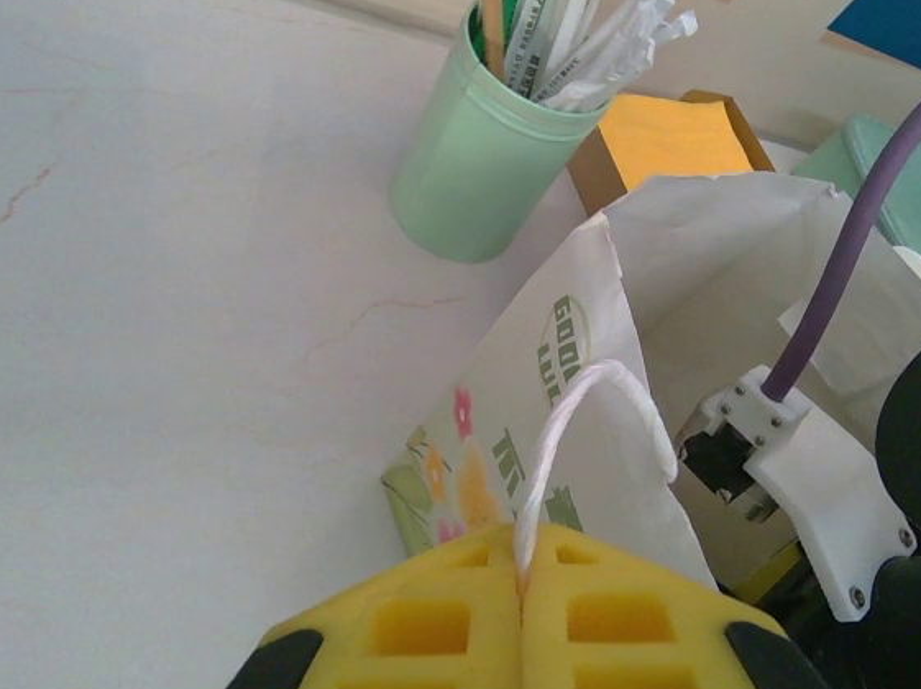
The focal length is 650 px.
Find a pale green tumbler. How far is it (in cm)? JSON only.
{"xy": [488, 151], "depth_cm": 39.5}
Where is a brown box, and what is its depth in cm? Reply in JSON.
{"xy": [598, 181], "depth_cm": 55.9}
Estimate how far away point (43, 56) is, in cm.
42.2
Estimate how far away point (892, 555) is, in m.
0.20
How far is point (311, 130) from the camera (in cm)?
48.9
